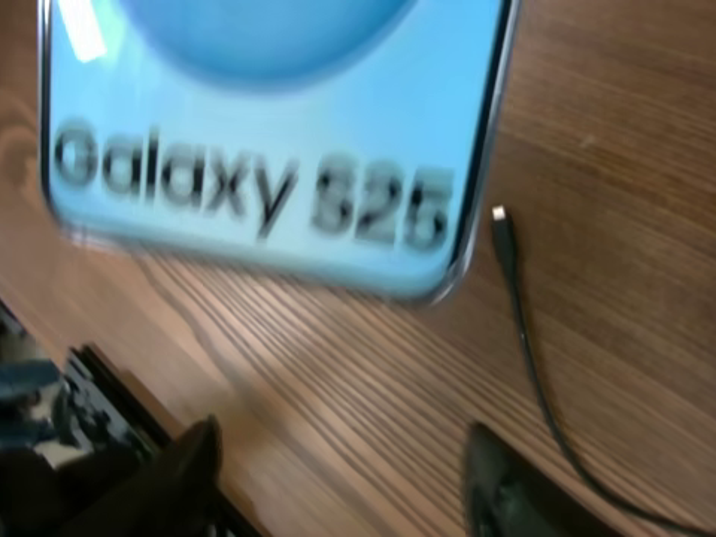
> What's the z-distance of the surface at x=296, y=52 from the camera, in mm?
65
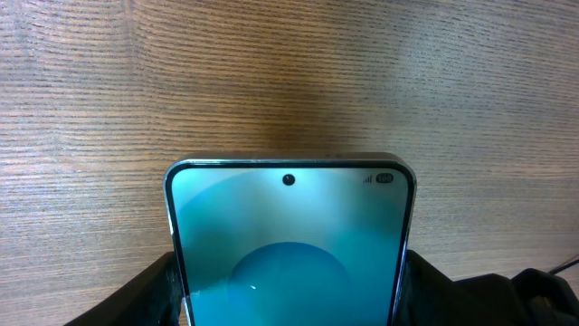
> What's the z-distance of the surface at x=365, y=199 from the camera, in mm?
83
